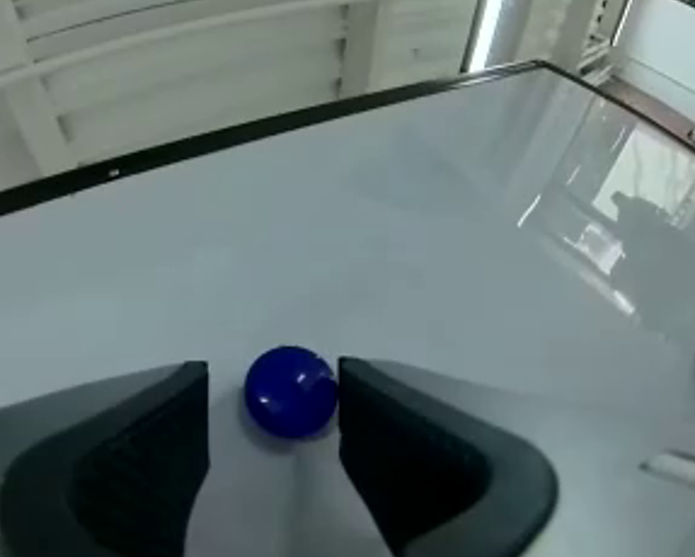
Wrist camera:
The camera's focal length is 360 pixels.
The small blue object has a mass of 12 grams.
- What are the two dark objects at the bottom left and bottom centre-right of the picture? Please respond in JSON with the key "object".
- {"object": "gripper fingers"}
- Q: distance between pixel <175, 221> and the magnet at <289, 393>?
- about 8.4 centimetres
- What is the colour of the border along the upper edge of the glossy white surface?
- Black
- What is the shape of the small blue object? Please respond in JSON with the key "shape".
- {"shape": "round"}
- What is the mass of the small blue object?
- The small blue object has a mass of 12 grams.
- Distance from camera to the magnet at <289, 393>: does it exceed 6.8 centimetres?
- yes
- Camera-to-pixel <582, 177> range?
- about 22.3 centimetres
